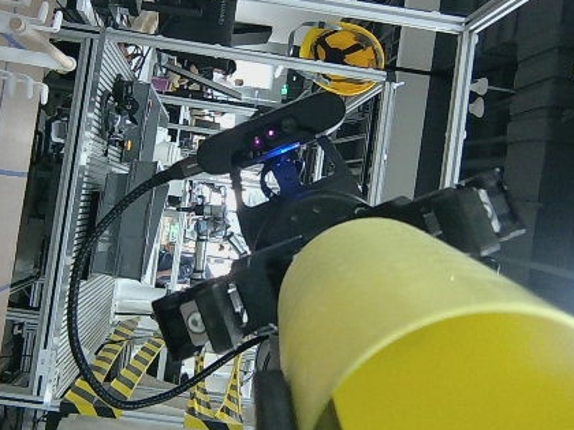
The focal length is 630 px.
Operator: Is pixel (48, 348) farther from the camera than pixel (4, 167), or is it the other way around?
Robot: Pixel (48, 348)
Operator: I'd like the distance from the camera to pixel (330, 78). (in metres)
Robot: 2.026 m
Operator: Measure pixel (536, 306) to pixel (421, 268), straight line. (in metres)
Robot: 0.027 m
Operator: Please tell me the depth of pixel (421, 268) as seen from the camera. (in metres)
Robot: 0.156 m
Operator: Is it pixel (536, 306) or pixel (444, 30) that's closer to the camera?
Robot: Pixel (536, 306)
Operator: Report the depth value at pixel (315, 396). (in metres)
Robot: 0.135 m
